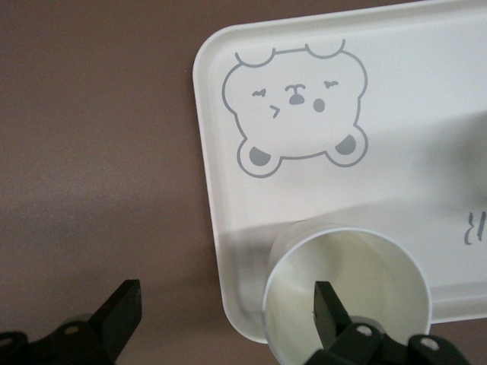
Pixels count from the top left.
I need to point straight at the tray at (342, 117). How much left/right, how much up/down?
3.1 inches to the right and 4.2 inches up
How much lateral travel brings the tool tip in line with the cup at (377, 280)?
3.7 inches to the right
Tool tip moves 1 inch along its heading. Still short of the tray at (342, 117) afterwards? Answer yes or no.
yes
